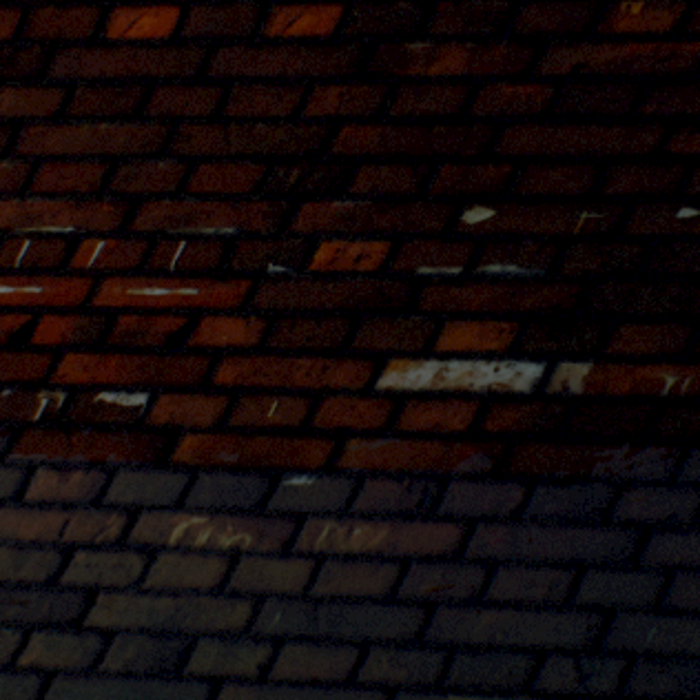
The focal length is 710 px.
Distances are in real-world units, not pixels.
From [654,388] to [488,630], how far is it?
23.5 inches

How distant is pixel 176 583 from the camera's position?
60.0 inches

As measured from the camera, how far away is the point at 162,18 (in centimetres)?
142

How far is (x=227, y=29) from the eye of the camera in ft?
4.70

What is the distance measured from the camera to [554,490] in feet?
5.07

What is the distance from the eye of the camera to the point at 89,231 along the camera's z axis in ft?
4.91

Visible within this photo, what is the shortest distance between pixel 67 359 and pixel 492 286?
93 centimetres

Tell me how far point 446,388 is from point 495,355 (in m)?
0.12

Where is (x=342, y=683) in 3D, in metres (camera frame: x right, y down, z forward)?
(-0.02, 0.66, 1.53)

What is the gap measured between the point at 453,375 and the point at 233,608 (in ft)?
2.17

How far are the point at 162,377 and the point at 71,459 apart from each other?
0.86 feet

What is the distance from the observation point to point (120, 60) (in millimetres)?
1440

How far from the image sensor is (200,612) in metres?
1.52

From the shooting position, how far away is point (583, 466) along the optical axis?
5.07 feet

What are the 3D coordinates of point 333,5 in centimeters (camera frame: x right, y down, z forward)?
(-4, -73, 142)

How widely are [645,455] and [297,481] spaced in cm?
72

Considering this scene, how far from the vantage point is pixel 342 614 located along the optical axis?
1.53m

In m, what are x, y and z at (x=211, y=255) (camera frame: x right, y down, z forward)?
(-0.31, -0.21, 1.51)
